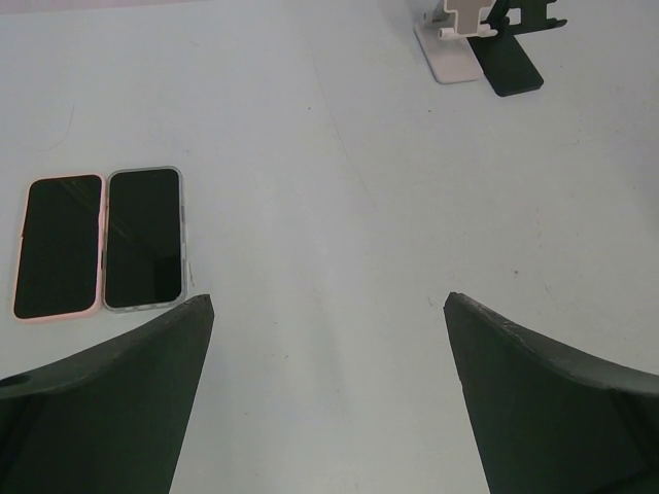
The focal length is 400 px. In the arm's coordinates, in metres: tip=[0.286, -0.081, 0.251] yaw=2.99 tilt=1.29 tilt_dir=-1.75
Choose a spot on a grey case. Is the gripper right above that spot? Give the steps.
Grey case: pixel (144, 237)
Spot straight below the gripper: (309, 374)
Error right in the image: about -0.164 m
Error up in the image: about 0.128 m
Image right, in the arm's axes = (cos(yaw), sin(yaw)) = (cos(2.99), sin(2.99)) = (-0.989, 0.151)
Image up, in the arm's axes = (-sin(yaw), cos(yaw)) = (-0.151, -0.989)
Move = error right * image right + error up * image up = -0.164 * (-0.989, 0.151) + 0.128 * (-0.151, -0.989) = (0.143, -0.151) m
New position = tip + move = (0.286, -0.081) + (0.143, -0.151) = (0.429, -0.232) m
Distance to move = sqrt(0.143^2 + (-0.151)^2) = 0.208 m
Lined up (within 0.02 m)? 0.208 >= 0.02, so no
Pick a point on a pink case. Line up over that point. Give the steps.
Pink case: pixel (59, 245)
Spot straight below the gripper: (309, 374)
Error right in the image: about -0.241 m
Error up in the image: about 0.116 m
Image right, in the arm's axes = (cos(yaw), sin(yaw)) = (cos(2.99), sin(2.99)) = (-0.989, 0.151)
Image up, in the arm's axes = (-sin(yaw), cos(yaw)) = (-0.151, -0.989)
Move = error right * image right + error up * image up = -0.241 * (-0.989, 0.151) + 0.116 * (-0.151, -0.989) = (0.221, -0.151) m
New position = tip + move = (0.286, -0.081) + (0.221, -0.151) = (0.507, -0.232) m
Distance to move = sqrt(0.221^2 + (-0.151)^2) = 0.268 m
Lined up before moving (within 0.02 m)? 0.268 >= 0.02, so no
